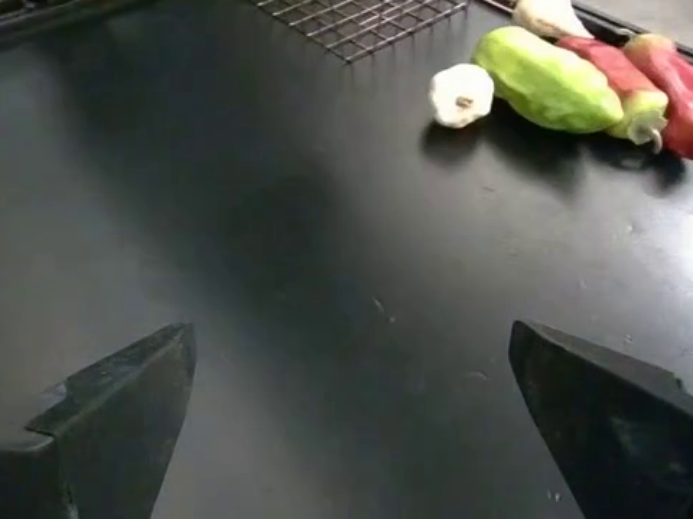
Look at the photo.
Q1. Suppose I mirror this picture across its vertical axis. Would the white garlic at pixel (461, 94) then appear on the right or left?
A1. left

Q2. Which side edge, left or right, would the white garlic leave the frame through if it took the shortest horizontal path out?
A2. right

